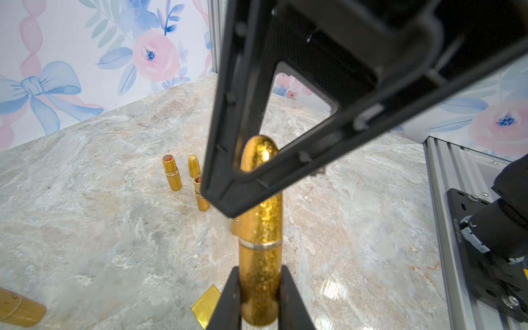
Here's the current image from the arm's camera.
lateral gap from the jaws to the rounded gold cap @ column 193, row 163: left: 115 mm
the small gold box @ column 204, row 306 from gripper fingertips: 82 mm
the gold lipstick @ column 169, row 164 lateral displacement from the jaws: left: 136 mm
the rounded gold cap @ column 193, row 163 distance to camera: 319 mm
end effector approach distance the gold lipstick @ column 169, row 164: 188 mm
